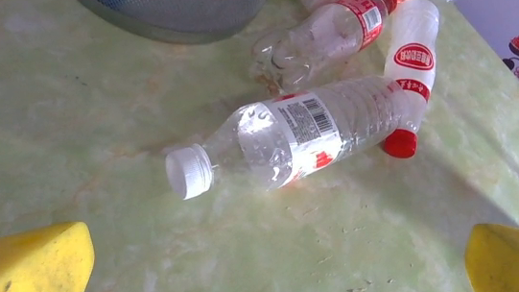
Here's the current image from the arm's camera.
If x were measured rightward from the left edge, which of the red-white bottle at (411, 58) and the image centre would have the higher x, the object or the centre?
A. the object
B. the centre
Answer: A
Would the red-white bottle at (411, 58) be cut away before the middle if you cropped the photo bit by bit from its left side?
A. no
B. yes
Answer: A
